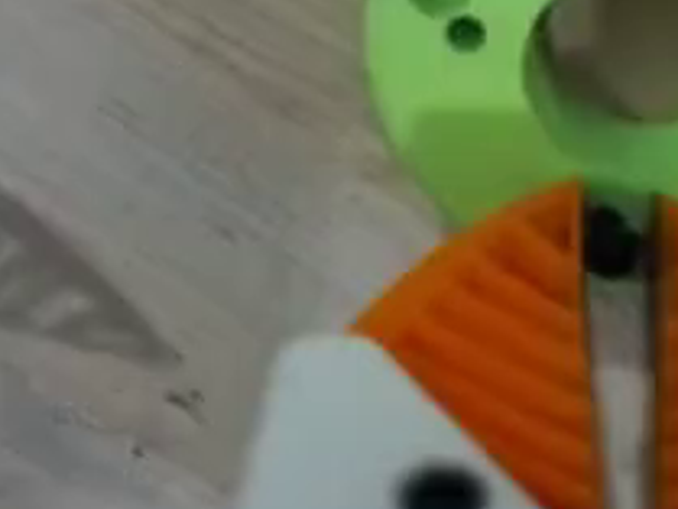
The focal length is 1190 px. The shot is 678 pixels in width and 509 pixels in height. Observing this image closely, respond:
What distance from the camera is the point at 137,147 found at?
23.1cm

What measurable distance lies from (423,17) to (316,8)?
0.031m

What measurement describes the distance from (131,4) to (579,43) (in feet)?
0.253

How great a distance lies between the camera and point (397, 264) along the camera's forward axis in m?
0.232

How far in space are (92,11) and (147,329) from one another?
0.070 meters

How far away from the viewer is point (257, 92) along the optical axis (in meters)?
0.217

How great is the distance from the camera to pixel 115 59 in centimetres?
22.1

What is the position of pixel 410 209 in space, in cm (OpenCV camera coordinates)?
(1.3, -0.8, 22.4)

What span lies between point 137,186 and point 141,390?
0.053 meters

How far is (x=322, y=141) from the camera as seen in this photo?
0.722 ft

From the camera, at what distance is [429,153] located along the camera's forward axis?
0.673ft

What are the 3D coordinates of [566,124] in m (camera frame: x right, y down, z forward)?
(0.036, -0.021, 0.190)

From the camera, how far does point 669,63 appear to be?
0.191 m

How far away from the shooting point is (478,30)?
0.184 m

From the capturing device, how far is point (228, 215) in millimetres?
235

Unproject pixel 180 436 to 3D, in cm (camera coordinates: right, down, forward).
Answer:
(-3.3, 3.9, 27.4)
